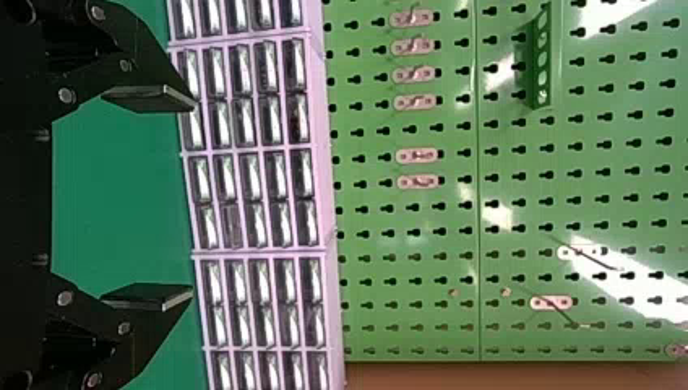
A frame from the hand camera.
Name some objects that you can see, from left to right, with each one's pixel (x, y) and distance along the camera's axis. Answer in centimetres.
green pegboard: [120, 215]; 43.0 cm
shiny metal part: [200, 174]; 55.8 cm
shiny metal part: [206, 220]; 56.6 cm
shiny metal part: [224, 164]; 55.2 cm
shiny metal part: [244, 116]; 53.7 cm
shiny metal part: [249, 163]; 54.9 cm
purple plastic tray: [255, 208]; 55.6 cm
shiny metal part: [255, 213]; 55.7 cm
shiny metal part: [271, 129]; 53.5 cm
shiny metal part: [302, 168]; 54.3 cm
green pegboard: [511, 174]; 65.3 cm

